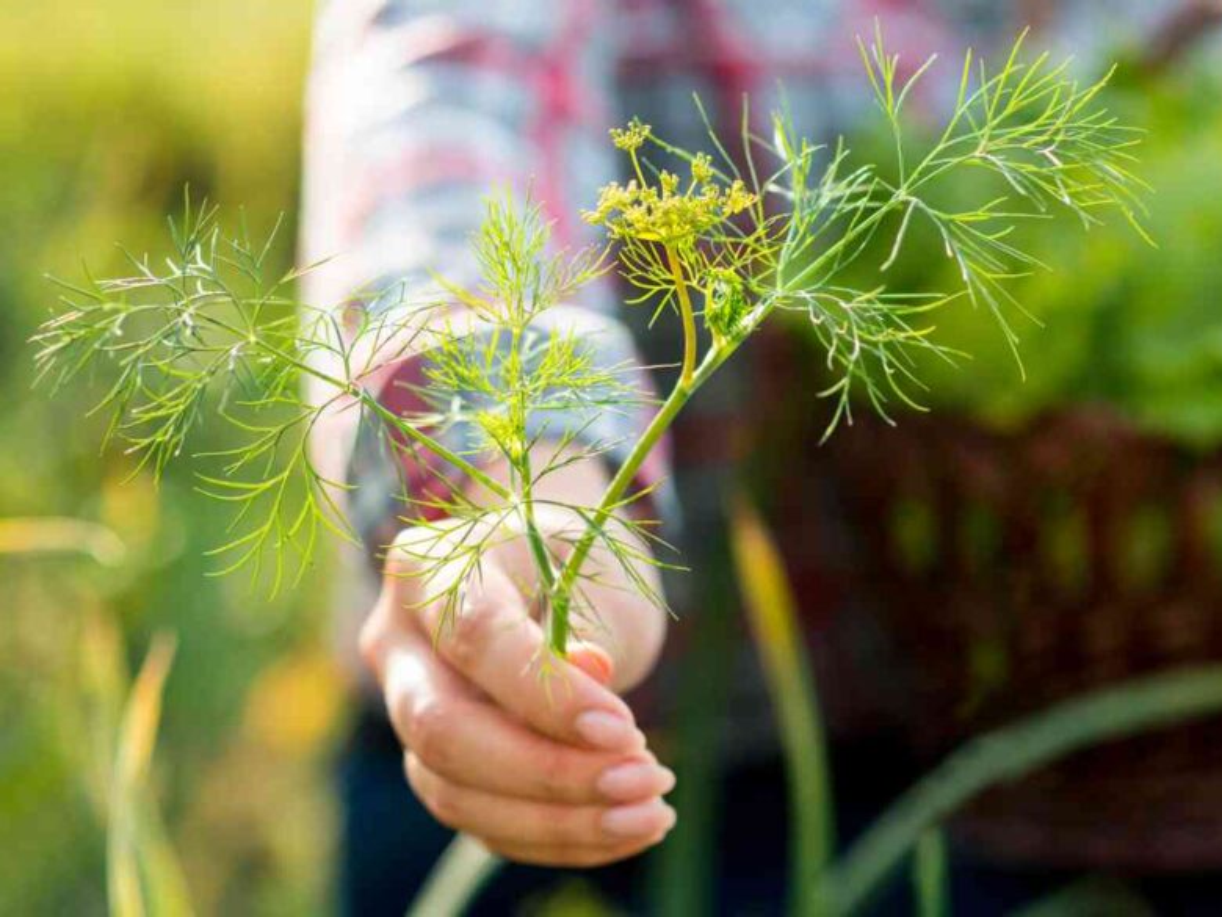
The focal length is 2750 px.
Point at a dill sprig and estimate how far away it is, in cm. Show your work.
Pixel: (533, 370)
Opposite edges: (132, 450), (1127, 160)
Apparent size = √((1127 − 132)² + (450 − 160)²) = 1036 px
Actual size ≈ 25.4 cm
Depth = focal length × actual size ÷ apparent size = 2750 × 25.4 ÷ 1036 = 67.4 cm
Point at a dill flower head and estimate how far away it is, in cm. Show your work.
Pixel: (666, 209)
Opposite edges: (585, 215), (755, 199)
Apparent size = √((755 − 585)² + (215 − 199)²) = 171 px
Actual size ≈ 3.7 cm
Depth = focal length × actual size ÷ apparent size = 2750 × 3.7 ÷ 171 = 59.5 cm
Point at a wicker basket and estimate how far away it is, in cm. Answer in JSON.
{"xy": [1142, 591], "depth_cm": 125.4}
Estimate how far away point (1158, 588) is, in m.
1.254
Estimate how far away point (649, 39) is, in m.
1.535
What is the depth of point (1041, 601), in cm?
125.9
